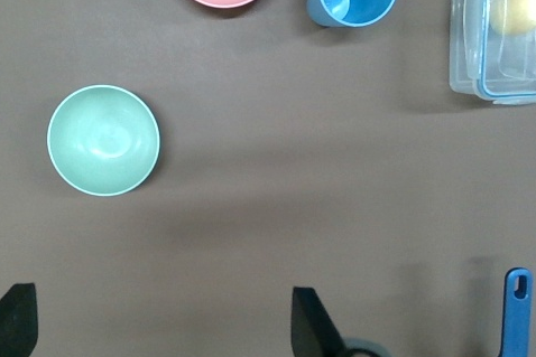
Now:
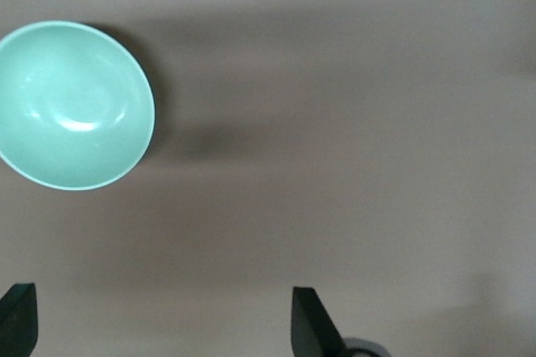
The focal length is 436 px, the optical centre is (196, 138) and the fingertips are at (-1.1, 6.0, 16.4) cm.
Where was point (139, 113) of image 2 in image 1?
[148, 145]
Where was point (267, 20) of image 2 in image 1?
[230, 84]
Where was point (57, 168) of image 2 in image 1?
[94, 181]
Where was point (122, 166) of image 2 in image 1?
[137, 178]
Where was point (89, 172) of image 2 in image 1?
[114, 184]
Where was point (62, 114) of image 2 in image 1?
[98, 148]
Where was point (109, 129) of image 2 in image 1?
[129, 157]
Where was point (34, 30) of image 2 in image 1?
[86, 90]
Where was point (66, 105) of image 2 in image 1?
[101, 142]
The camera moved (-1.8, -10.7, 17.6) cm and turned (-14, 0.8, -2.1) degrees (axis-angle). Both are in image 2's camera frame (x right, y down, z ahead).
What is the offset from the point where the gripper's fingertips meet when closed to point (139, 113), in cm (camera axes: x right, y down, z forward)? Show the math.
In image 1: (148, 145)
Lens distortion: small
Corrected for the turn = (148, 145) rotated by (14, -0.8, 2.1) degrees = (142, 35)
Parallax in y = 35 - 113 = -78 px
Pixels from centre = 35 - 138 = -103 px
Depth = (focal length · move down - pixels from centre · move ahead) / parallax = (436 · (-10.7) - (-103) · 17.6) / (-78) = (-4665.2 - (-1812.8)) / (-78) = -2852.4 / (-78) = 36.6 cm
Right of the camera = (x - centre x) · depth / focal length = (139 - 196) · 36.6 / 436 = -4.8 cm
Down from the camera = (y - centre y) · depth / focal length = (113 - 138) · 36.6 / 436 = -2.1 cm
Offset = (right, down, depth) - fingertips = (-4.8, -2.1, 36.6) - (-1.1, 6.0, 16.4) = (-3.7, -8.1, 20.2) cm
Between the fingers? no
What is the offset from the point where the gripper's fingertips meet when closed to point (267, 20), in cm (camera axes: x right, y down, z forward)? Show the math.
In image 1: (230, 84)
Lens distortion: small
Corrected for the turn = (230, 84) rotated by (14, -0.8, 2.1) degrees = (230, -28)
Parallax in y = -28 - 20 = -48 px
Pixels from centre = -28 - 138 = -166 px
Depth = (focal length · move down - pixels from centre · move ahead) / parallax = (436 · (-10.7) - (-166) · 17.6) / (-48) = (-4665.2 - (-2921.6)) / (-48) = -1743.6 / (-48) = 36.3 cm
Right of the camera = (x - centre x) · depth / focal length = (267 - 196) · 36.3 / 436 = 5.9 cm
Down from the camera = (y - centre y) · depth / focal length = (20 - 138) · 36.3 / 436 = -9.8 cm
Offset = (right, down, depth) - fingertips = (5.9, -9.8, 36.3) - (-1.1, 6.0, 16.4) = (7.0, -15.8, 19.9) cm
Between the fingers? no
